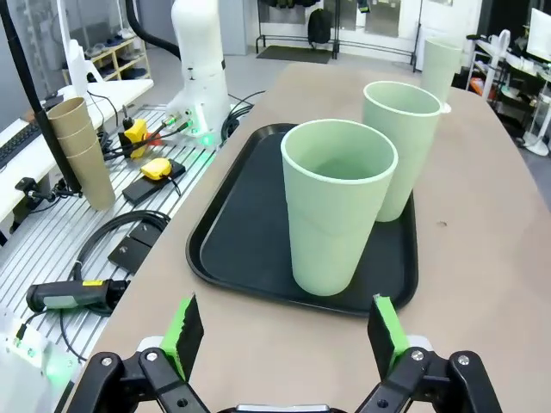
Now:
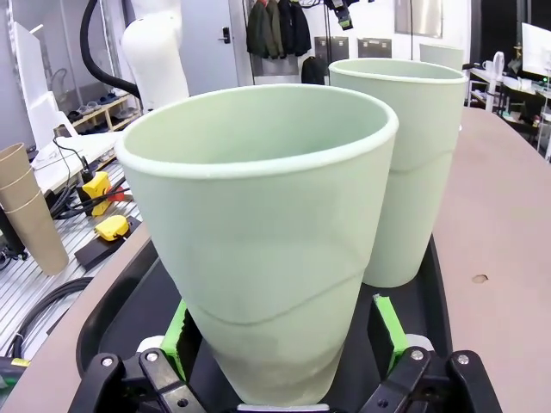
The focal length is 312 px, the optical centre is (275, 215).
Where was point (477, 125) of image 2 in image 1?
[466, 109]
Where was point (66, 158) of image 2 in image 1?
[97, 104]
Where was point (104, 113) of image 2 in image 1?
[111, 55]
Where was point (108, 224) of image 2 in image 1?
[153, 166]
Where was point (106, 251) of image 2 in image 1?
[152, 189]
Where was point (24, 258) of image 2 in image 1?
[80, 196]
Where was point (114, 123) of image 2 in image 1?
[120, 64]
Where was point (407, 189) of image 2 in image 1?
[399, 167]
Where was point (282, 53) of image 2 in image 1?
[291, 4]
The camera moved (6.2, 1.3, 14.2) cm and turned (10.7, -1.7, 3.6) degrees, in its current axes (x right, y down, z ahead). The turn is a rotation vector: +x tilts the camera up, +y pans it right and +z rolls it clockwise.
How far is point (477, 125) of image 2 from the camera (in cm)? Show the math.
In image 1: (466, 109)
Lens distortion: too large to triangulate
Estimated depth ≈ 53.0 cm
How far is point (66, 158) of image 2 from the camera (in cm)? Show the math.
In image 1: (97, 104)
Lens distortion: too large to triangulate
Estimated depth ≈ 82.6 cm
